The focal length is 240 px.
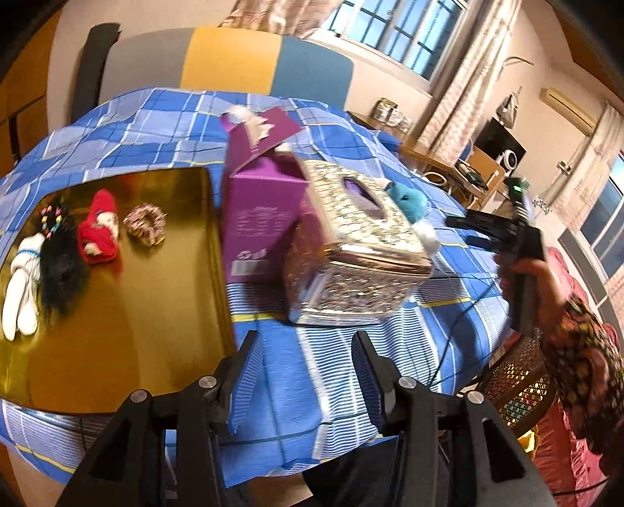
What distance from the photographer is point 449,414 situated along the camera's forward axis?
0.201 feet

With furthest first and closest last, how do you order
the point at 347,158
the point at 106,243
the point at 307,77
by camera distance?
1. the point at 307,77
2. the point at 347,158
3. the point at 106,243

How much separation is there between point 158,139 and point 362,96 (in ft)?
4.252

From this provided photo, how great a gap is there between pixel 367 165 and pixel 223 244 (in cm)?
54.6

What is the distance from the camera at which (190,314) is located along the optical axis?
0.198 meters

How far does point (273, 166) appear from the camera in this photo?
16.7 cm

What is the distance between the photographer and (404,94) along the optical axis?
3.989 ft

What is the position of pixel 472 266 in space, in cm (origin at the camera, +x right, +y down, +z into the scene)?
(38.7, -1.4, 46.0)

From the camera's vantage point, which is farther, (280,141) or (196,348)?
(196,348)

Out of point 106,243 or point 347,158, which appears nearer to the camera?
point 106,243

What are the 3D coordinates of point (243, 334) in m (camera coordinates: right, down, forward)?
(-0.055, 0.055, 0.201)

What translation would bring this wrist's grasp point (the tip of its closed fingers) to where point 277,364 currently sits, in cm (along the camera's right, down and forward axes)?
(-2.4, 4.3, 6.2)

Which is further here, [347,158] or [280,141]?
[347,158]

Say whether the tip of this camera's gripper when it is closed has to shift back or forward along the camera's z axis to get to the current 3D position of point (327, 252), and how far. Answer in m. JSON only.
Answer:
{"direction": "forward", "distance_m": 0.033}

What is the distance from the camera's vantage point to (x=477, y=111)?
1115 millimetres

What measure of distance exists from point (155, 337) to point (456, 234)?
659mm

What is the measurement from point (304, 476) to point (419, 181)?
84.6 centimetres

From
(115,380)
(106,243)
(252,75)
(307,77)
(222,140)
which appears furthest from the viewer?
(307,77)

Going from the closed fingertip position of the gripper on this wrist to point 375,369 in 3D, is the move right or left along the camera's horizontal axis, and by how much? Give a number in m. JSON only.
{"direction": "right", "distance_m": 0.027}

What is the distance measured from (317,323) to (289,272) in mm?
55

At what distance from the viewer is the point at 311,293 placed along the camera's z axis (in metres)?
0.188

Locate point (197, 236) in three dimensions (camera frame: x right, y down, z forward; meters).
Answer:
(-0.129, -0.043, 0.261)

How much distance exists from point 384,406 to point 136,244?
28.2 cm

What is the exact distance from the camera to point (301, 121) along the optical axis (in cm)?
65.3

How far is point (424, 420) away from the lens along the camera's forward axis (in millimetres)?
56

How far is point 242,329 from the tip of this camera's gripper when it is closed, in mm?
94

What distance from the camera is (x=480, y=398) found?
2.37 inches
